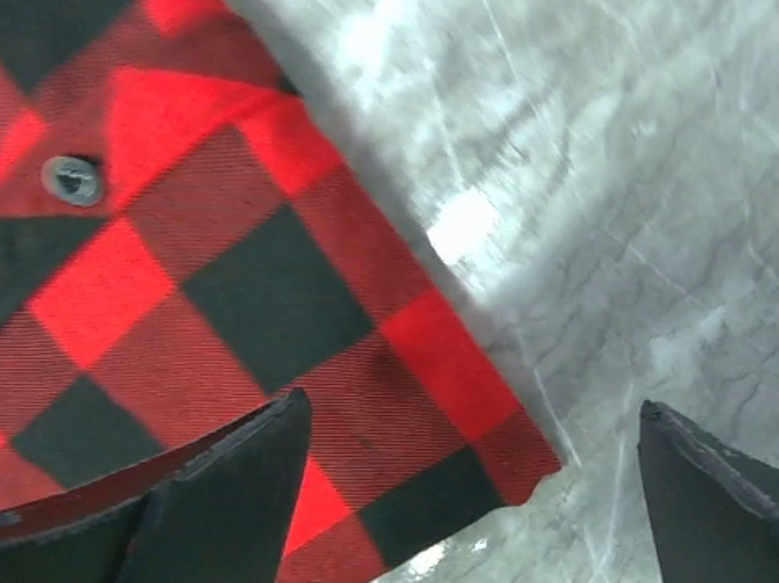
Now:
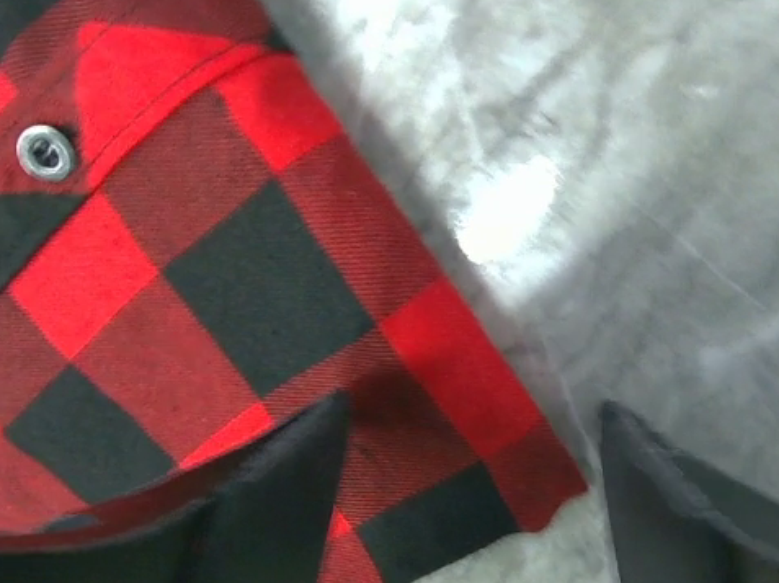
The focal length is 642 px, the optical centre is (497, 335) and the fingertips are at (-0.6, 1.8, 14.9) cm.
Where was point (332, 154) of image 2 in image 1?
[336, 180]
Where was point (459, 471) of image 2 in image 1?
[450, 455]
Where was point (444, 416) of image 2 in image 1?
[436, 407]
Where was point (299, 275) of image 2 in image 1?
[307, 285]
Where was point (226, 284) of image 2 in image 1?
[239, 295]
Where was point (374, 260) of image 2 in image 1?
[374, 271]
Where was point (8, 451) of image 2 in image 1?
[12, 461]
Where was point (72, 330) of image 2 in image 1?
[87, 342]
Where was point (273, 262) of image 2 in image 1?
[283, 274]
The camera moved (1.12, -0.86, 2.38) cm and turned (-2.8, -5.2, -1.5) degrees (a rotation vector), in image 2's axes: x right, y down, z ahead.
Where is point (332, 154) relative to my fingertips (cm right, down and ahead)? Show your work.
Same point in image 1: (336, 180)
Lens distortion: small
Corrected for the turn = (336, 180) rotated by (2.8, 5.2, 1.5) degrees = (399, 146)
Parallax in x = 399 - 332 = 67 px
Pixels from centre = 399 - 497 = -98 px
Depth = (focal length * move right - pixels from centre * move ahead) / parallax = (642 * 1.12 - (-98) * 2.38) / 67 = (719.04 - (-233.24)) / 67 = 952.28 / 67 = 14.2 cm
Right of the camera = (x - centre x) * depth / focal length = (332 - 497) * 14.2 / 642 = -3.6 cm
Down from the camera = (y - centre y) * depth / focal length = (154 - 335) * 14.2 / 642 = -4.0 cm
From the fingertips = (right, down, depth) - fingertips = (-3.6, -4.0, 14.2) - (-0.6, 1.8, 14.9) = (-3.0, -5.8, -0.7) cm
Between the fingers? no
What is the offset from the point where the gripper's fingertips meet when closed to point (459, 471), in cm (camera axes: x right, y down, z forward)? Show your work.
Same point in image 1: (450, 455)
Lens distortion: small
Corrected for the turn = (450, 455) rotated by (2.8, 5.2, 1.5) degrees = (506, 422)
Parallax in y = 422 - 471 = -49 px
Pixels from centre = 422 - 335 = 87 px
Depth = (focal length * move down - pixels from centre * move ahead) / parallax = (642 * (-0.86) - 87 * 2.38) / (-49) = (-552.12 - 207.06) / (-49) = -759.18 / (-49) = 15.5 cm
Right of the camera = (x - centre x) * depth / focal length = (459 - 497) * 15.5 / 642 = -0.9 cm
Down from the camera = (y - centre y) * depth / focal length = (471 - 335) * 15.5 / 642 = 3.3 cm
From the fingertips = (right, down, depth) - fingertips = (-0.9, 3.3, 15.5) - (-0.6, 1.8, 14.9) = (-0.3, 1.5, 0.6) cm
Between the fingers? maybe
